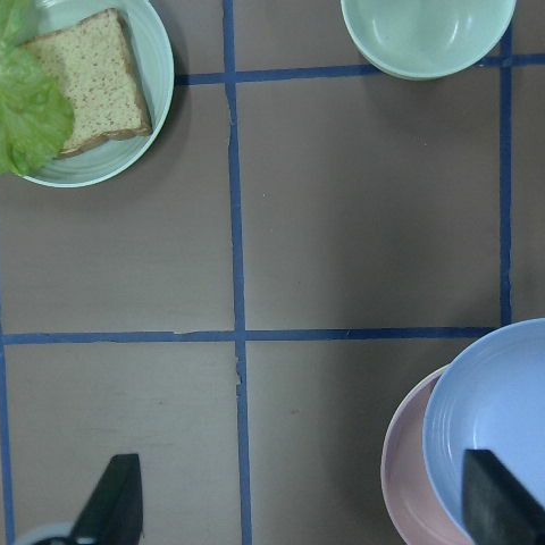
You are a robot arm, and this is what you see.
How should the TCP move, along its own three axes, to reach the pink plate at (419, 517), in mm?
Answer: 133 mm to the right, then 199 mm down, then 300 mm forward.
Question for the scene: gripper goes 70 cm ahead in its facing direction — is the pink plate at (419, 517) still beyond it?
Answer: No.
